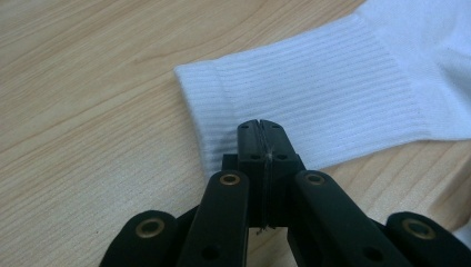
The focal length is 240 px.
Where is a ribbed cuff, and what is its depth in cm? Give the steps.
Pixel: (321, 82)
Edges: (198, 133), (401, 72)
Apparent size = sqrt((401 - 198)^2 + (133 - 72)^2) = 212 px
Real size ≈ 9.2 cm
Distance from the camera = focal length * real size / apparent size = 240 * 9.2 / 212 = 10.4 cm
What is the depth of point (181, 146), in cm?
11.7
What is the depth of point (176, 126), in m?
0.12
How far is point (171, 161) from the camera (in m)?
0.11
